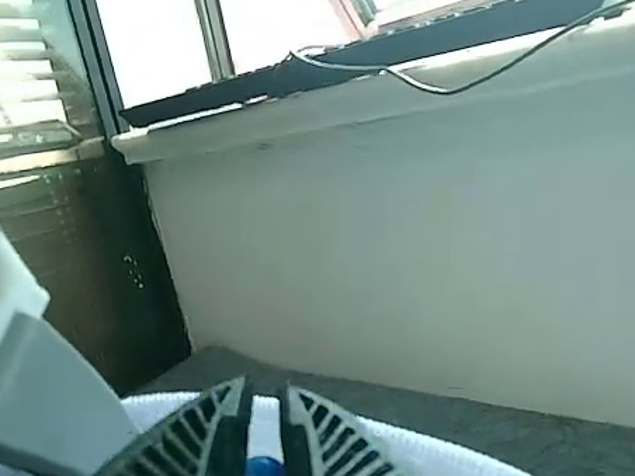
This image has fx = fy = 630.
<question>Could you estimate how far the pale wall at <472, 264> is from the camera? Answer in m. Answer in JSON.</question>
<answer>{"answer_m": 0.498}</answer>
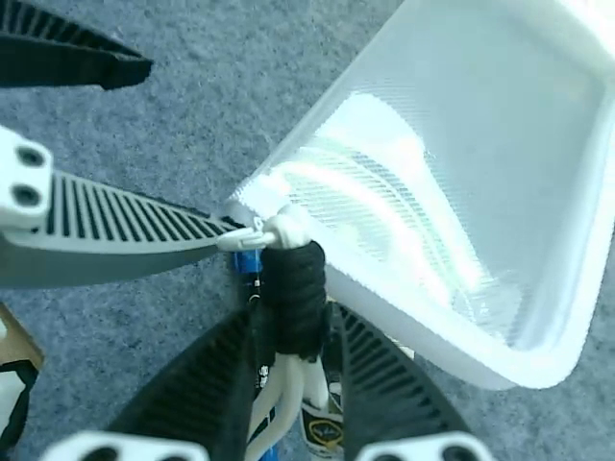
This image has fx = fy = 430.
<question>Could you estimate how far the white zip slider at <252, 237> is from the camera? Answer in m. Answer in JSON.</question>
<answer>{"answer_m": 0.121}</answer>
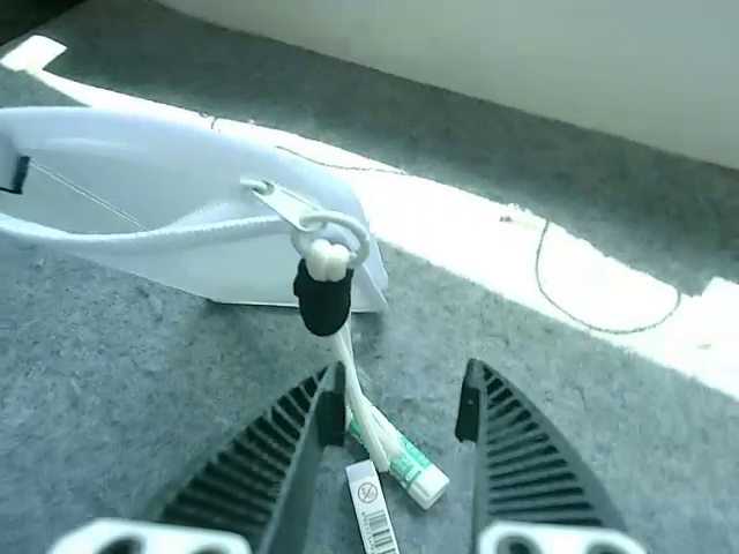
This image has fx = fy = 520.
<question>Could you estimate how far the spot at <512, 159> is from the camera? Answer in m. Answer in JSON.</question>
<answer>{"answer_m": 0.432}</answer>
